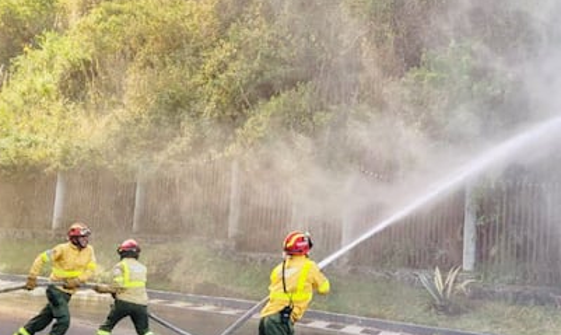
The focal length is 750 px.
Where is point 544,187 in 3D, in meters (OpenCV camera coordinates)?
(5.18, 0.39, 14.24)

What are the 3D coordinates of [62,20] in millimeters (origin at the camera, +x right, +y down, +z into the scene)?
(-10956, -7454, 39027)

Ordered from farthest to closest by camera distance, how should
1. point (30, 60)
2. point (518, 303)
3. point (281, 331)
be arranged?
1. point (30, 60)
2. point (518, 303)
3. point (281, 331)

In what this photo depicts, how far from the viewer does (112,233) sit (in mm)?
24018

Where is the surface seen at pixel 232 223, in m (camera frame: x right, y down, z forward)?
(-1.23, 1.48, 20.12)

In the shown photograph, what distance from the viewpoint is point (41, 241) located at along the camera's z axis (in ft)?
83.9

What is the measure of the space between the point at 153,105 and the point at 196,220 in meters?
4.53

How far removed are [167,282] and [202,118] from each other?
17.2 feet

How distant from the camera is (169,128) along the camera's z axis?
23256 mm

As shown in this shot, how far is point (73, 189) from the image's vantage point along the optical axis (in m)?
25.5

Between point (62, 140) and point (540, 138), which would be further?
point (62, 140)

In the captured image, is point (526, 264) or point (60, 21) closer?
point (526, 264)

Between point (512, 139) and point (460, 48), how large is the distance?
7.72 ft

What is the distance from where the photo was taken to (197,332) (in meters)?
11.9

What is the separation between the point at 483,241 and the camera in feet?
49.9

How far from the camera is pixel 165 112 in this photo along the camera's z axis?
23607 millimetres

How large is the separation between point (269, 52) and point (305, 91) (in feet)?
7.35

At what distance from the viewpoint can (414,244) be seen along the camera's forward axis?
54.0ft

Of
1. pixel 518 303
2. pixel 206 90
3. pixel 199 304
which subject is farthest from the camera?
pixel 206 90

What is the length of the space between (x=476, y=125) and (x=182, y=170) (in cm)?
959

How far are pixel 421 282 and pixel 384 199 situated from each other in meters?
2.65

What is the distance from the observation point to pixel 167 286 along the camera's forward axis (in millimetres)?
19090

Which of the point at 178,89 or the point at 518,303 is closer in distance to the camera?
the point at 518,303
